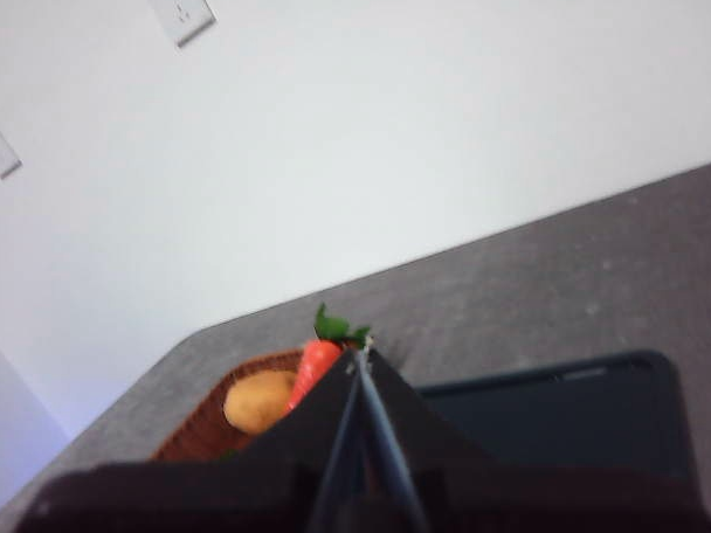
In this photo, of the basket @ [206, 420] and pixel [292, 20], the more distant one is pixel [292, 20].
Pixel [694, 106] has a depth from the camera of 0.626 metres.
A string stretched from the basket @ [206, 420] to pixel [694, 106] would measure 0.671 metres.
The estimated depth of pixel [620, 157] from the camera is 0.681 metres.
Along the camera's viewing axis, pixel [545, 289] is 0.580 metres out.
